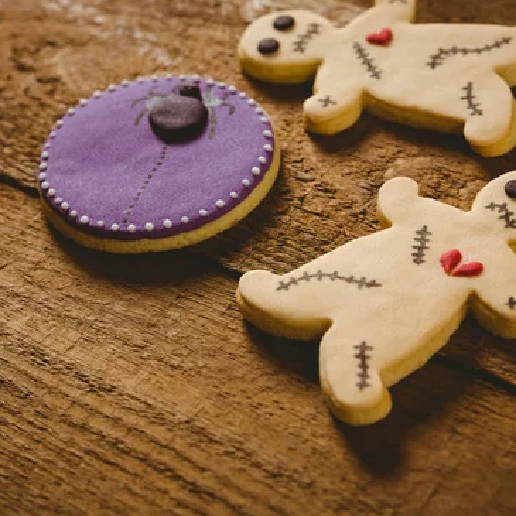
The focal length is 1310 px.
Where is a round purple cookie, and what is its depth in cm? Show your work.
Position in the image: (156, 163)
Edges: (40, 188), (274, 140)
Size in pixels = sqrt((274 - 40)^2 + (188 - 140)^2) = 239 px
Physical size ≈ 6.7 cm
Depth = focal length * physical size / size in pixels = 1310 * 6.7 / 239 = 36.7 cm
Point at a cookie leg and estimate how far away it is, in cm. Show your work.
Position in the image: (352, 376)
Edges: (337, 324), (366, 423)
Size in pixels = sqrt((366 - 337)^2 + (423 - 324)^2) = 103 px
Physical size ≈ 2.5 cm
Depth = focal length * physical size / size in pixels = 1310 * 2.5 / 103 = 31.8 cm
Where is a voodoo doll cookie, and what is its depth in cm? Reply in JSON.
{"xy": [419, 282], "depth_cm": 32.7}
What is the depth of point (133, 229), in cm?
34.8
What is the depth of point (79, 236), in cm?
35.6
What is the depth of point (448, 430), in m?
0.31
